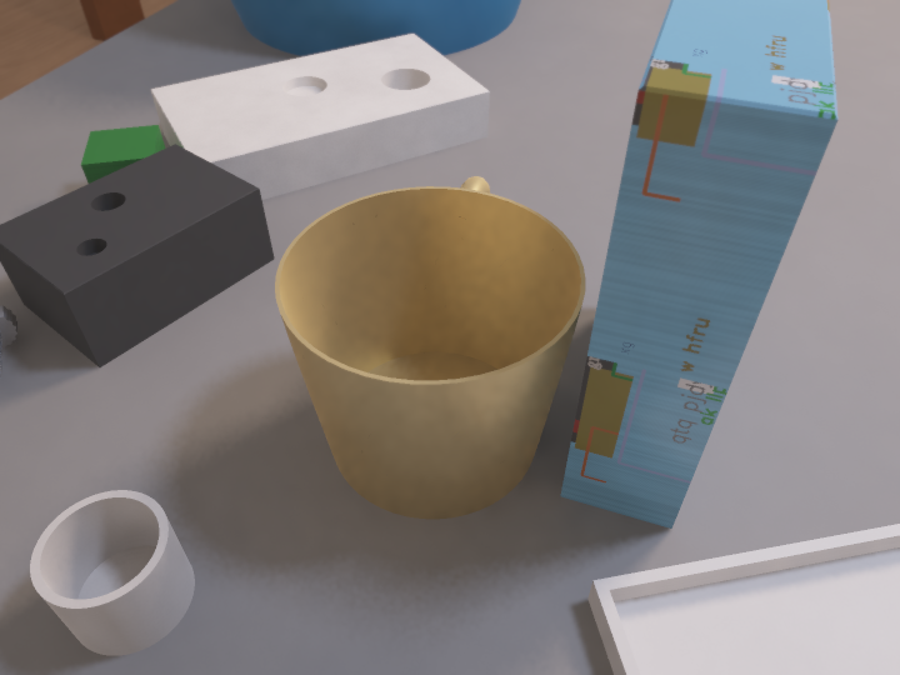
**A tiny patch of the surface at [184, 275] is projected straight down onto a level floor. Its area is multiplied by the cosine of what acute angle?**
90°

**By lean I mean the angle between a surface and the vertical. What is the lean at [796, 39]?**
90°

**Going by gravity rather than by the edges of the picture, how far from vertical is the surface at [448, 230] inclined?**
5°

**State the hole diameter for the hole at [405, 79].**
29 mm

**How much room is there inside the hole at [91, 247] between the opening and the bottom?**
7 mm

